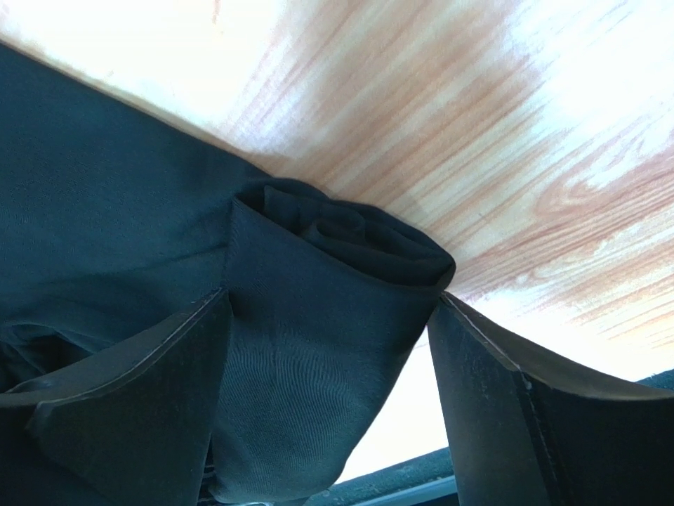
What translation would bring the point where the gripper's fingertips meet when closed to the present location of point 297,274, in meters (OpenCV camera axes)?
(-0.009, -0.010, -0.014)

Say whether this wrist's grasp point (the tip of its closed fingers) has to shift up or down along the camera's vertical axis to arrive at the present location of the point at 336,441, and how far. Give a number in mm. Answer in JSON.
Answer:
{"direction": "down", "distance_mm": 48}

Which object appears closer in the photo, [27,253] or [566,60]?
[566,60]

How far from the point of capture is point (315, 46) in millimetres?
127

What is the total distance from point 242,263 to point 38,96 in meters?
0.09

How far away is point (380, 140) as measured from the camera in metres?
0.14

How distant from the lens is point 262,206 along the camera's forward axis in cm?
14.5

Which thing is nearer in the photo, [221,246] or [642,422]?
[642,422]

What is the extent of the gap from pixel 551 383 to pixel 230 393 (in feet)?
0.38

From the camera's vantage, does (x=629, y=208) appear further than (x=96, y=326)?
No

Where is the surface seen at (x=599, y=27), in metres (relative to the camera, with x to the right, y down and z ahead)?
(0.064, -0.055, 0.111)

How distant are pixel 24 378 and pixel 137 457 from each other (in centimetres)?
18.4

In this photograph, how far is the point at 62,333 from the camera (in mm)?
195

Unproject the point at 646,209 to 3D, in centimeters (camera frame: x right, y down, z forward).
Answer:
(8.9, -1.2, 13.0)

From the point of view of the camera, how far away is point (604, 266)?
0.462ft

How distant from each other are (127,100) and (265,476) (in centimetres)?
14.1

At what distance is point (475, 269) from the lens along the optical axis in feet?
0.50

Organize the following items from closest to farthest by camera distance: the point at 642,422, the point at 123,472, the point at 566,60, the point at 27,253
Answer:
the point at 642,422 → the point at 123,472 → the point at 566,60 → the point at 27,253

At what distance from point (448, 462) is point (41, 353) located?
19.6 cm

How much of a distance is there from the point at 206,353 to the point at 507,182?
0.10 metres

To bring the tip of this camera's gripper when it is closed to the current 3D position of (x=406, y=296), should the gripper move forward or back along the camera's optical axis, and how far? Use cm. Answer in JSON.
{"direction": "back", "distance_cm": 2.0}

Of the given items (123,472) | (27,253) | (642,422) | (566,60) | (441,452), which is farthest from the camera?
(441,452)

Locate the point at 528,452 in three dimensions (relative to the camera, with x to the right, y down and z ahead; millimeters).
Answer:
(31, 32, 73)

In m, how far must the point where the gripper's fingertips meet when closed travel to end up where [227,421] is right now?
0.06

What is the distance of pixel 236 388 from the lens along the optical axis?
158mm

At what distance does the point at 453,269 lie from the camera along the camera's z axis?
0.475 feet

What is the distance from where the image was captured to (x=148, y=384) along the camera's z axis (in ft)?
0.28
